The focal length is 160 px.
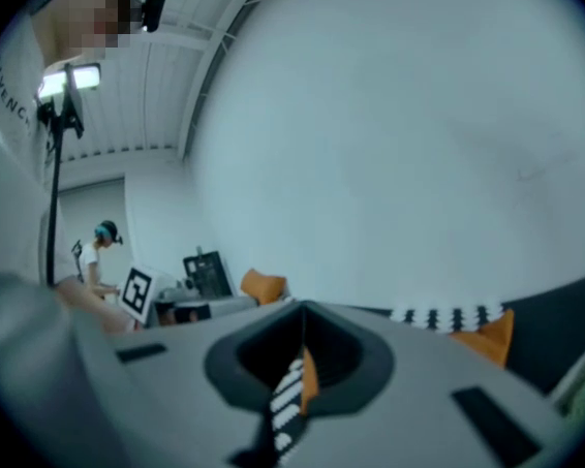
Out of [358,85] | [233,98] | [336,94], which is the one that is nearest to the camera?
[358,85]

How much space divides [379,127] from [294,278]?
2.334 ft

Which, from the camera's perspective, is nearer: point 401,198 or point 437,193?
point 437,193

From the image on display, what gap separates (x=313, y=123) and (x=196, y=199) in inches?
89.94

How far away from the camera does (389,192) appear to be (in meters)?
0.37

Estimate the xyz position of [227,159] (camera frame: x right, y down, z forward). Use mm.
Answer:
(-501, -563, 1079)

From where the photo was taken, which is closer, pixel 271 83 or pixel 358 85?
pixel 358 85

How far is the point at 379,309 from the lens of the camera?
0.44 m

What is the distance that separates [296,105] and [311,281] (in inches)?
29.67

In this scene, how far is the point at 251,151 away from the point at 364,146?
0.67m

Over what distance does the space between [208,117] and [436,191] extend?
1996mm

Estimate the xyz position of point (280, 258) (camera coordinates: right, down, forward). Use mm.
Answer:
(-63, 132, 823)

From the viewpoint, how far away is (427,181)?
11.47 inches

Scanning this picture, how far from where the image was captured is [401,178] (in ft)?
1.11

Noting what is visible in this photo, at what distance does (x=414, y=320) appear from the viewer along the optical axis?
0.33 metres

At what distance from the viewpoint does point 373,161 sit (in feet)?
1.25

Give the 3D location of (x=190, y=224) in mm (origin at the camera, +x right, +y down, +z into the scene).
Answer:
(-1522, -126, 2119)

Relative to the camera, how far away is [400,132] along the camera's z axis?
30.3 centimetres

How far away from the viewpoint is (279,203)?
73.0cm

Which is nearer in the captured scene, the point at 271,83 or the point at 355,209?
the point at 355,209

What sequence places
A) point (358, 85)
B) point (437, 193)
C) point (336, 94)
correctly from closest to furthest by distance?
point (437, 193), point (358, 85), point (336, 94)

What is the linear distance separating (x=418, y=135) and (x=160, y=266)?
8.585ft

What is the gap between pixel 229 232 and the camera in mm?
1325
